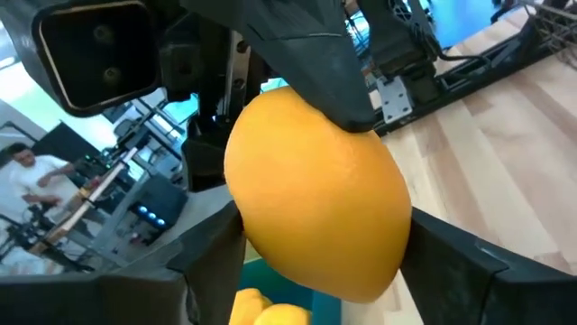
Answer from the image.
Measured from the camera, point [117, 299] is 0.04 meters away.
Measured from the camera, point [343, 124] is 0.08 meters away.
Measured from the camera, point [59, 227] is 2.63 meters away.
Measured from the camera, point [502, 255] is 0.06 meters away.
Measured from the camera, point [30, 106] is 3.64 meters away.
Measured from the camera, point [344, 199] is 0.08 meters away.
